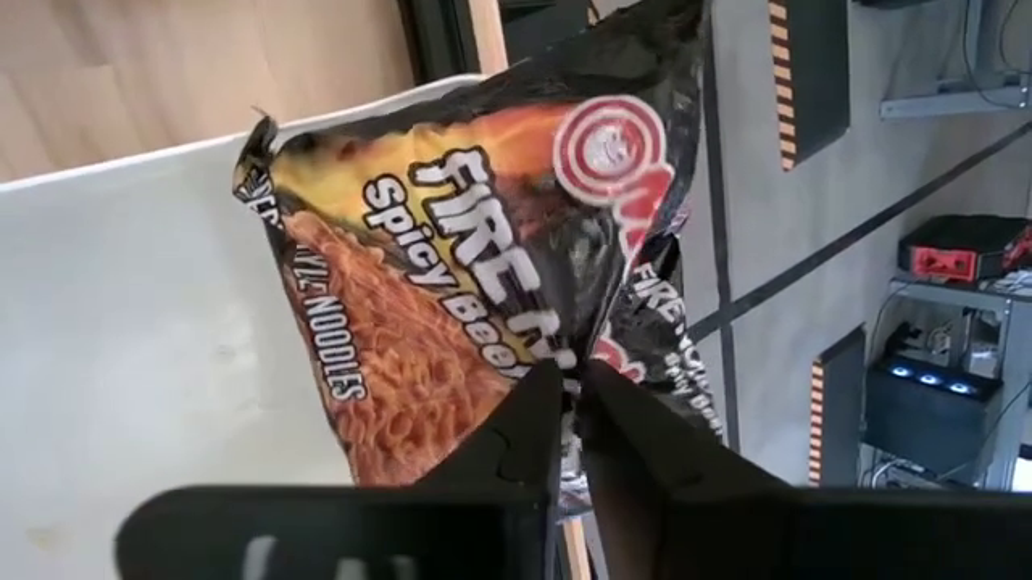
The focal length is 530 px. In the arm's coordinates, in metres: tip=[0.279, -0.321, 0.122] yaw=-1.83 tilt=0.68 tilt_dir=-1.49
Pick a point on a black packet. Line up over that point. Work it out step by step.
Black packet: at (468, 240)
Where the gripper would land: (362, 303)
Gap right in the image ≈ -0.017 m (measured parallel to the ground, though from here the point appears right of the landing spot)
Gap up in the image ≈ 0.029 m
Image right, in the arm's axes = (cos(yaw), sin(yaw)) = (cos(-1.83), sin(-1.83)) = (-0.256, -0.967)
Image up, in the arm's axes = (-sin(yaw), cos(yaw)) = (0.967, -0.256)
Move = gap right · image right + gap up · image up = -0.017 · (-0.256, -0.967) + 0.029 · (0.967, -0.256) = (0.032, 0.009) m
Goal = tip + move = (0.279, -0.321) + (0.032, 0.009) = (0.311, -0.312) m
Length of the move = √(0.032² + 0.009²) = 0.033 m
Already lined up (within 0.02 m)? 0.033 ≥ 0.02, so no
